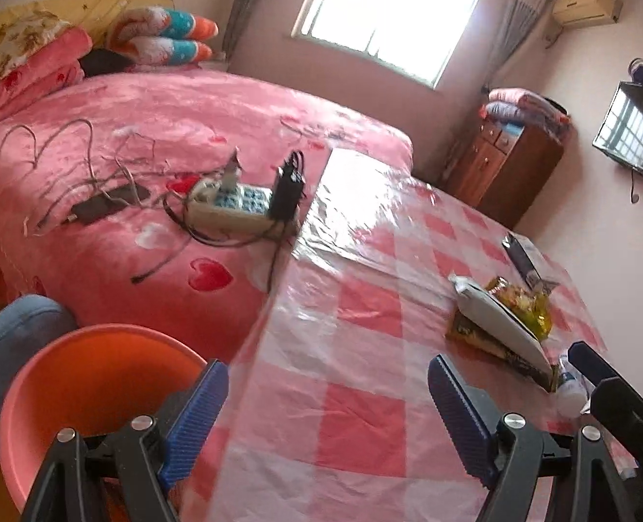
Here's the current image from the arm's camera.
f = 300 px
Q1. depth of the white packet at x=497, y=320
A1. 8.8 inches or so.

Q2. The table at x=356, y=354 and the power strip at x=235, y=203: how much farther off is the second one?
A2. 9.0 inches more distance.

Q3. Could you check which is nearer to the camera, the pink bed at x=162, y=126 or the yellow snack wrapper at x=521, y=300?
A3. It's the yellow snack wrapper.

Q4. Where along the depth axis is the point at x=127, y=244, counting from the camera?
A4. Estimated at 12.8 inches.

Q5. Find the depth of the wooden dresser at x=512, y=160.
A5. Somewhere near 54.8 inches.

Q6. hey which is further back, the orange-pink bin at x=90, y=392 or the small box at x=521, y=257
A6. That's the small box.

